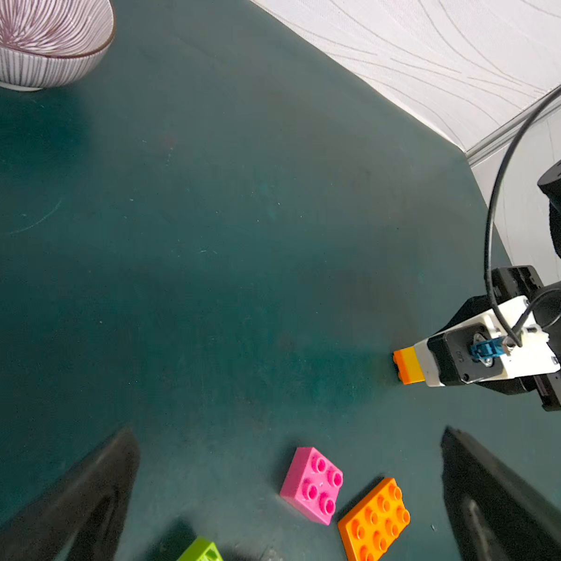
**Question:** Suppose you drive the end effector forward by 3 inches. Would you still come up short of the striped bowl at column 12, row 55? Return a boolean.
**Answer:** true

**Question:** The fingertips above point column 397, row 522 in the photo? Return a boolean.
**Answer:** True.

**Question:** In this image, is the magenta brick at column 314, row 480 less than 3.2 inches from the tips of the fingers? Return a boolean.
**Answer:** false

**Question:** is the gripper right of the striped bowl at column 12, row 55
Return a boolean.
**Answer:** true

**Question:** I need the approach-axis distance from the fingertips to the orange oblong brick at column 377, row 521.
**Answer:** Roughly 6.4 centimeters ahead of the tips.

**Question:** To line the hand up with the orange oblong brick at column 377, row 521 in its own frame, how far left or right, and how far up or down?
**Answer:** The gripper should go 6.1 centimeters to the right and 16.6 centimeters down.

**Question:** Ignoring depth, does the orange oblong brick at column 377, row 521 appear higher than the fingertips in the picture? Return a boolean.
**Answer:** False.

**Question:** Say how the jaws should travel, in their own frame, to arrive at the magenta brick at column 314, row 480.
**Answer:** Measured from the fingertips in the gripper's own frame, the magenta brick at column 314, row 480 lies 1.4 centimeters to the right, 12.0 centimeters down and 6.4 centimeters forward.

